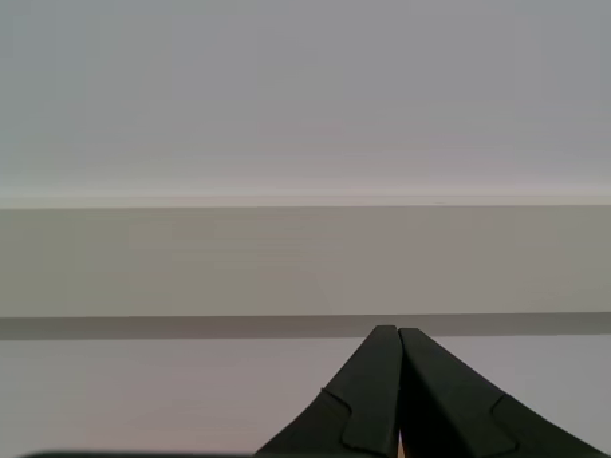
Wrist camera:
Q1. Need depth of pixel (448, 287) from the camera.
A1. Roughly 441mm

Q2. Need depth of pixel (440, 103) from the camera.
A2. Roughly 413mm

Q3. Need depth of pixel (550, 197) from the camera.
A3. Roughly 417mm

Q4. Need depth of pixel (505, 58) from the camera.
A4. Roughly 399mm

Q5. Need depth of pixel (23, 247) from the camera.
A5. Roughly 467mm

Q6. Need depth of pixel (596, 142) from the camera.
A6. Roughly 409mm

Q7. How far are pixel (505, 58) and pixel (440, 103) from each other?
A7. Roughly 61mm

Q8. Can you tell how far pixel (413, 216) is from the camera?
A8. Roughly 426mm

